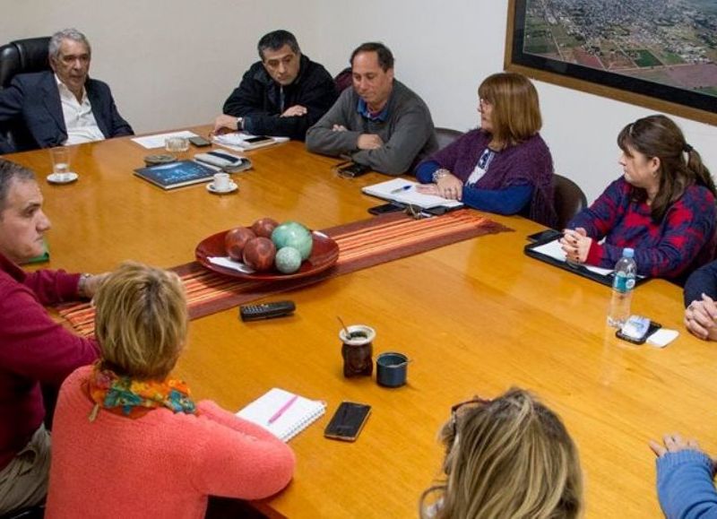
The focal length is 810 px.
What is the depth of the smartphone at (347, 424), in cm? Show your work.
Opposite edges: (357, 402), (337, 440)
True size parallel to the image plane ≈ 8.7 cm
Size in pixels = √((357 - 337)² + (440 - 402)²) = 43 px
Depth = focal length · true size / size in pixels = 810 · 8.7 / 43 = 163.9 cm
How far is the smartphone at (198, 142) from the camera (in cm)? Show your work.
Opposite edges: (189, 141), (210, 141)
True size parallel to the image plane ≈ 9.8 cm
Size in pixels = 210 - 189 = 21 px
Depth = focal length · true size / size in pixels = 810 · 9.8 / 21 = 378.0 cm
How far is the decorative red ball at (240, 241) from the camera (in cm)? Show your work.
Opposite edges: (240, 226), (240, 260)
True size parallel to the image plane ≈ 9.7 cm
Size in pixels = 260 - 226 = 34 px
Depth = focal length · true size / size in pixels = 810 · 9.7 / 34 = 231.1 cm
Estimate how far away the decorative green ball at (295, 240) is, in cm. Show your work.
Opposite edges: (272, 230), (312, 246)
True size parallel to the image plane ≈ 12.2 cm
Size in pixels = √((312 - 272)² + (246 - 230)²) = 43 px
Depth = focal length · true size / size in pixels = 810 · 12.2 / 43 = 229.8 cm
